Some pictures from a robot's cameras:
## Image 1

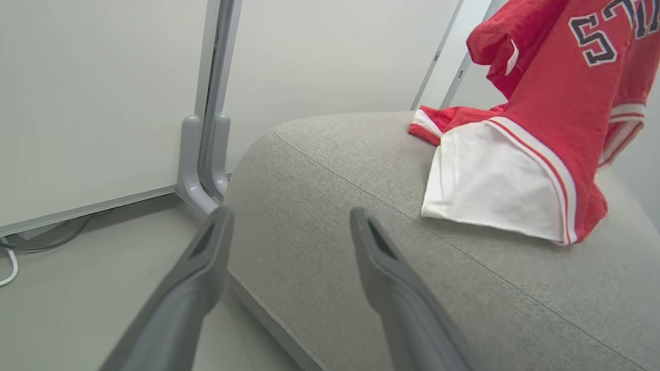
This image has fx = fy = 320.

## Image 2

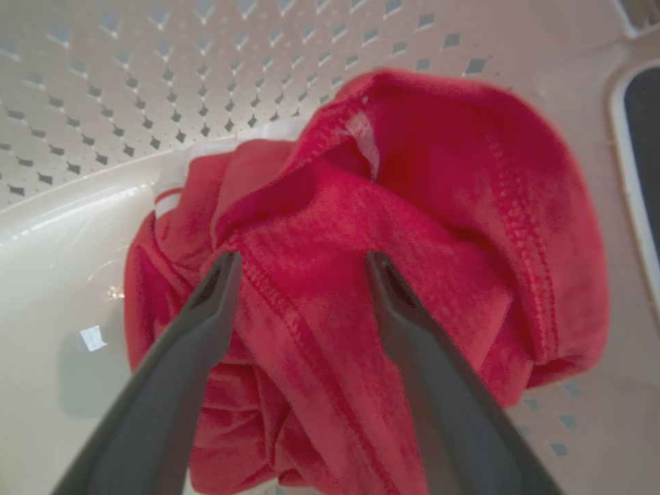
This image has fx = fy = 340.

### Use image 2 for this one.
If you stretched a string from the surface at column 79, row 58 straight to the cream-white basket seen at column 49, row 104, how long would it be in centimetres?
2.1 cm.

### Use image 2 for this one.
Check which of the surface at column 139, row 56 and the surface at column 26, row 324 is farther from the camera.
The surface at column 26, row 324.

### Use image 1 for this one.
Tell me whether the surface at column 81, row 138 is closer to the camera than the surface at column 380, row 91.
Yes.

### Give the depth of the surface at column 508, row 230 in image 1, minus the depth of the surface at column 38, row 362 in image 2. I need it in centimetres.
14.7 cm.

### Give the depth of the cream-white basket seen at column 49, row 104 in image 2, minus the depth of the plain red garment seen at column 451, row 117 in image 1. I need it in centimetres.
-37.4 cm.

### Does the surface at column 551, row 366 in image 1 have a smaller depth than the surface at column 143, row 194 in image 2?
No.

